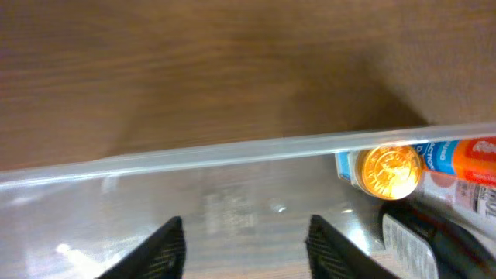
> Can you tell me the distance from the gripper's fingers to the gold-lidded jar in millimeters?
121 millimeters
